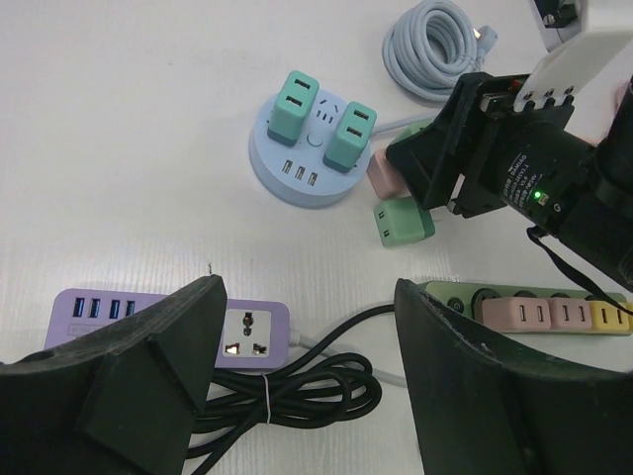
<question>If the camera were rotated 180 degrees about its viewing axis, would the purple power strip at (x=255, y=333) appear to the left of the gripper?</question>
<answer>no</answer>
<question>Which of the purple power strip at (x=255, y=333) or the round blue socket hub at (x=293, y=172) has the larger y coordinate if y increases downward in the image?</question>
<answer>the purple power strip</answer>
